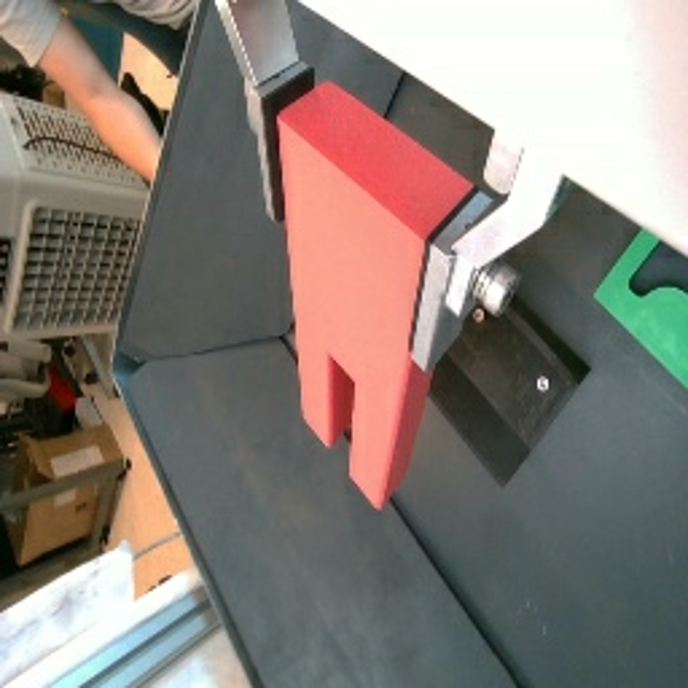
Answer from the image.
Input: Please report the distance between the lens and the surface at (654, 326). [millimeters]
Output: 299 millimeters
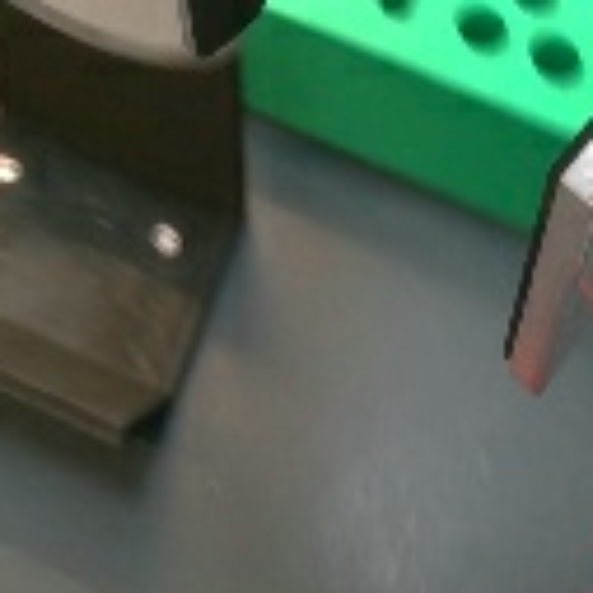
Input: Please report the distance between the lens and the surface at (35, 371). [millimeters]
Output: 252 millimeters
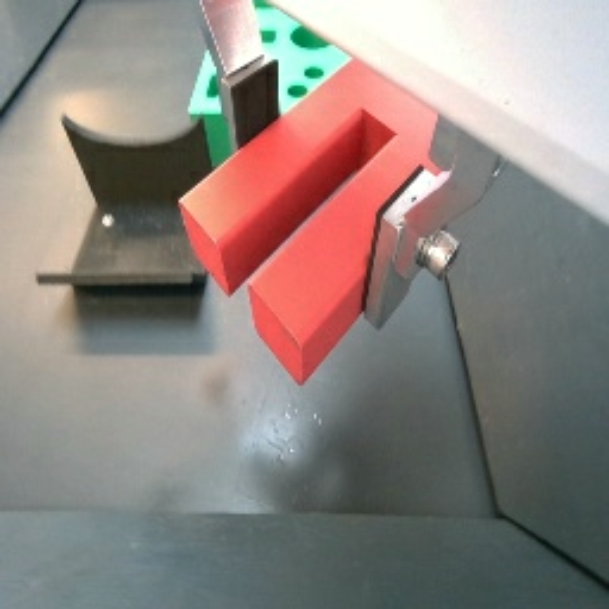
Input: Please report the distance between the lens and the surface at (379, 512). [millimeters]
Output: 231 millimeters
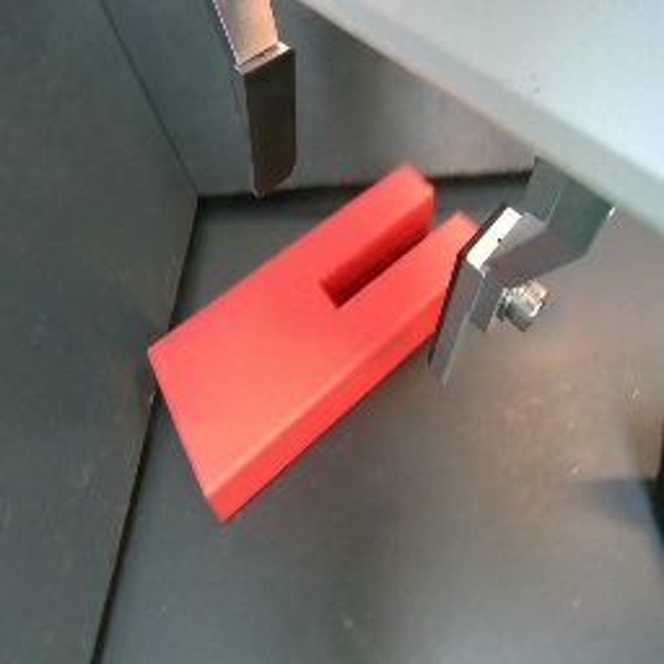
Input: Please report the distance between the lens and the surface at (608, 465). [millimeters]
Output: 163 millimeters
